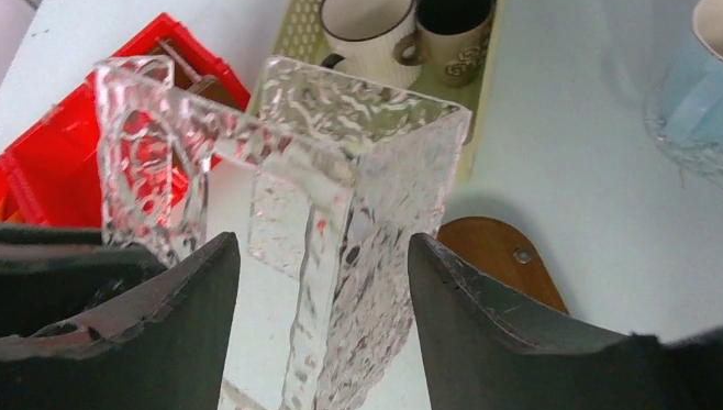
Comparing the point at [498, 402] and the point at [464, 61], the smaller distance from the camera belongs to the point at [498, 402].
From where the picture was taken, the point at [502, 375] is about 0.07 metres away.
From where the picture was taken, the point at [201, 120] is about 0.12 metres away.
The Euclidean distance from the point at [622, 186] to the point at [558, 4] measures 0.21 metres.
Of the point at [622, 186] and the point at [558, 4], the camera is closer to the point at [622, 186].
Taking depth into account, the point at [473, 54] and the point at [502, 375] are 0.39 metres apart.
